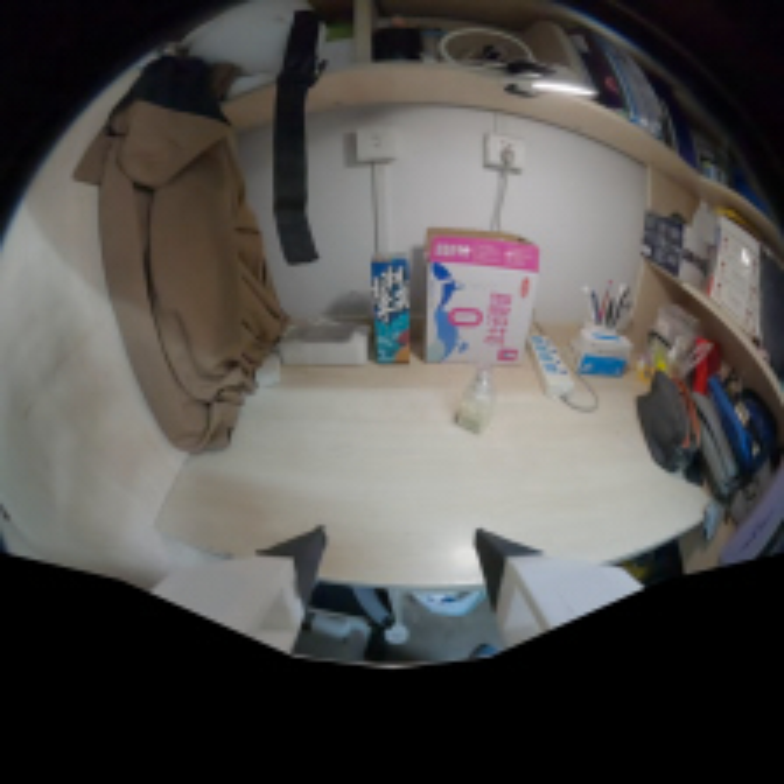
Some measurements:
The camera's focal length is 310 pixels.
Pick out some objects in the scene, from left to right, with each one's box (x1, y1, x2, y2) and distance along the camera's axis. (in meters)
white box: [280, 322, 368, 364]; 0.653 m
white wall socket: [357, 126, 396, 164]; 0.514 m
blue carton: [371, 256, 410, 364]; 0.544 m
white box: [427, 228, 539, 364]; 0.548 m
clear glass bottle: [455, 364, 497, 434]; 0.484 m
white wall socket: [483, 133, 525, 172]; 0.483 m
white power strip: [528, 336, 574, 399]; 0.578 m

